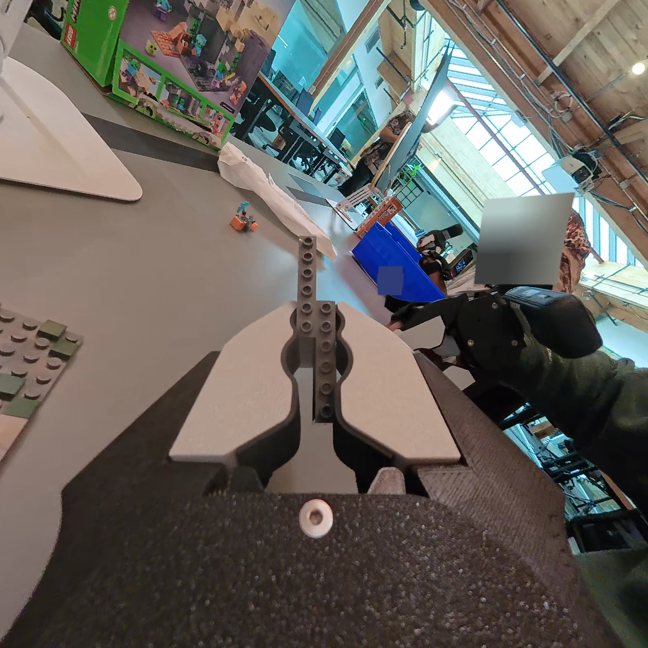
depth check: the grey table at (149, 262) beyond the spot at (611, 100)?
nope
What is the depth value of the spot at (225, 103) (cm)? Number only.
43.8
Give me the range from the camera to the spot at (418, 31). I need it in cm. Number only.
493.7
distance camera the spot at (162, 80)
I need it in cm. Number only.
35.6
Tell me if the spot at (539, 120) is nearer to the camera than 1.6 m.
nope
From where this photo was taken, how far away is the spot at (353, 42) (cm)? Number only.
428.5
